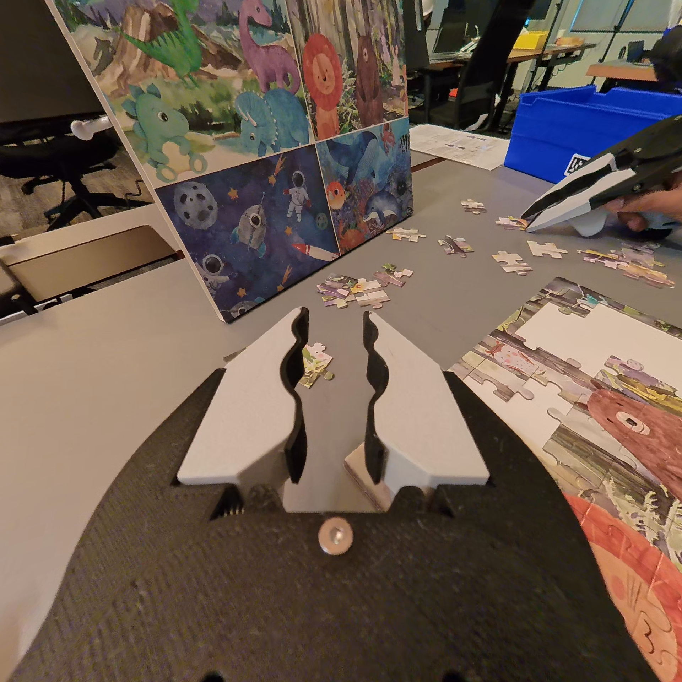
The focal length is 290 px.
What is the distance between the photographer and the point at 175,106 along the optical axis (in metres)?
0.186

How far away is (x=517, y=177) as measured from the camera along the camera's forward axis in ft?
1.654

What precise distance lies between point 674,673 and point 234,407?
0.208m

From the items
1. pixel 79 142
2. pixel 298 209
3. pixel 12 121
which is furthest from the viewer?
pixel 79 142

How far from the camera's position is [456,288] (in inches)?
11.54

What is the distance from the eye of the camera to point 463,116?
1.887 metres

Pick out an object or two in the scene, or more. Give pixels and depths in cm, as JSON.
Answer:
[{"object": "puzzle box", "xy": [258, 166], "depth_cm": 23.5}, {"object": "blue bin", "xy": [590, 129], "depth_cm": 41.2}, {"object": "partly built puzzle", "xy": [597, 417], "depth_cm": 19.5}, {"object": "grey table", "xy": [111, 369], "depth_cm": 22.3}]

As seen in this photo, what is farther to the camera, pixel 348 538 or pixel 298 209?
pixel 298 209

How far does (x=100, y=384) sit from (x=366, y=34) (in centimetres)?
38.3

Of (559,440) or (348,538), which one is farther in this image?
(559,440)

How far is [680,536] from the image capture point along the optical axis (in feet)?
0.490

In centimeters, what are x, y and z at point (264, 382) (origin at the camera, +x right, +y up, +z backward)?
(-2.4, -1.3, -8.9)

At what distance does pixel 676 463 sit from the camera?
17.4cm

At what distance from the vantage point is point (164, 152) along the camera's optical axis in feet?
0.620

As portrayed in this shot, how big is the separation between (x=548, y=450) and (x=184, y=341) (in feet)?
0.918

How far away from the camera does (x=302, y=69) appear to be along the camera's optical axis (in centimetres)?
23.8

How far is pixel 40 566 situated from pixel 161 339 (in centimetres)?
15.3

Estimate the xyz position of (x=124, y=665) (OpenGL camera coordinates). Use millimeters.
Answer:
(-28, -42, -37)
